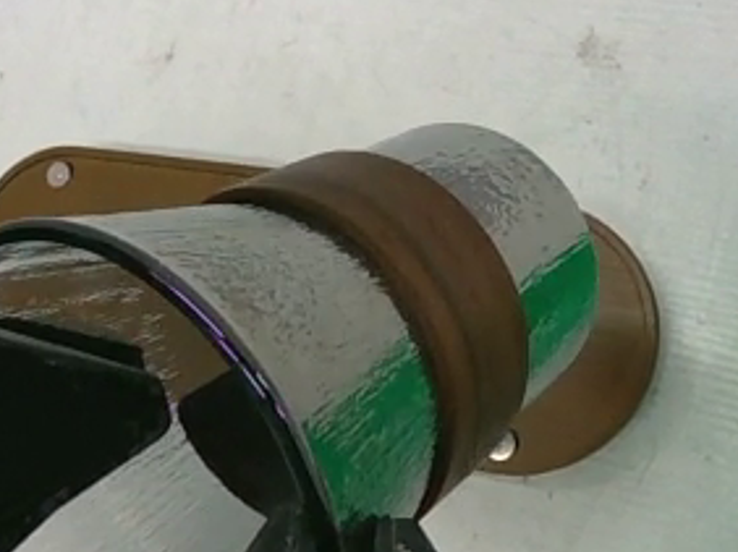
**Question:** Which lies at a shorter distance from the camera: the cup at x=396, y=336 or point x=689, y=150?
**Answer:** The cup at x=396, y=336.

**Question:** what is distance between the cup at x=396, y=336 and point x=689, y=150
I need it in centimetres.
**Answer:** Approximately 26.7 cm.

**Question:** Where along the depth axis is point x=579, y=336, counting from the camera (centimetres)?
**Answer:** Approximately 21.6 cm.

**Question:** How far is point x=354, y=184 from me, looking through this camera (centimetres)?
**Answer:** Approximately 17.5 cm.

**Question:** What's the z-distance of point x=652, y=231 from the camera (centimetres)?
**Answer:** Approximately 38.9 cm.

